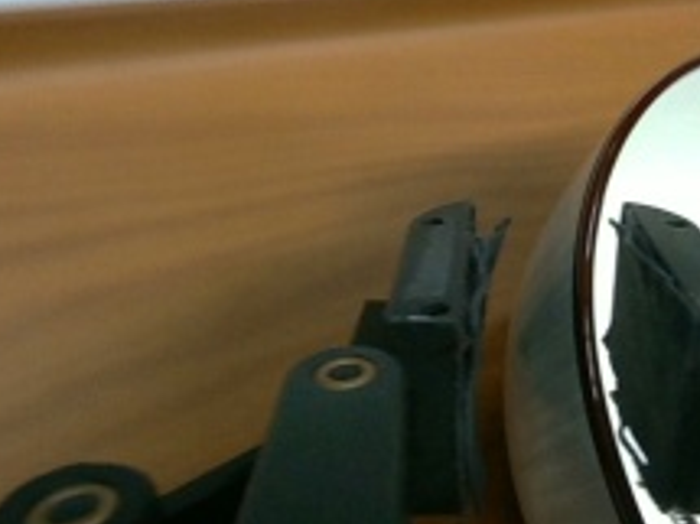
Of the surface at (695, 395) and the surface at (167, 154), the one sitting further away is the surface at (167, 154).
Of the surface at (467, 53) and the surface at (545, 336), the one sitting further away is the surface at (467, 53).
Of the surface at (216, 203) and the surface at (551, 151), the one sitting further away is the surface at (551, 151).
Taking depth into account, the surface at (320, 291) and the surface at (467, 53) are 74mm apart.
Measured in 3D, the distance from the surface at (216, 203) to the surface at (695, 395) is 100mm.
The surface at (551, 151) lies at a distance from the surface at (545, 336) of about 97mm.
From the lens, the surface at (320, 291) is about 140mm away.
